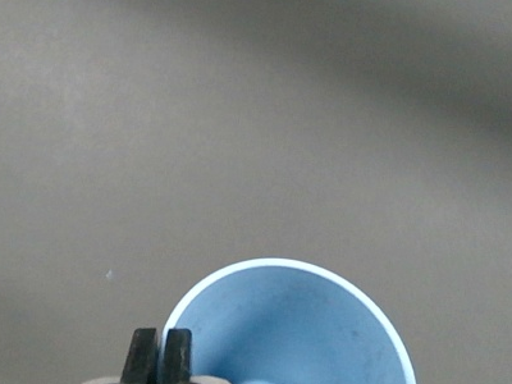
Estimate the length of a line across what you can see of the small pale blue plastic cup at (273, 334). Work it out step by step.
Actual size ≈ 7.4 cm
Endpoints: (178, 303), (415, 380)
Apparent size = √((415 - 178)² + (380 - 303)²) = 249 px
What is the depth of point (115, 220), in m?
0.509
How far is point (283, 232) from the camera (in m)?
0.510
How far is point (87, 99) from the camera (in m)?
0.518
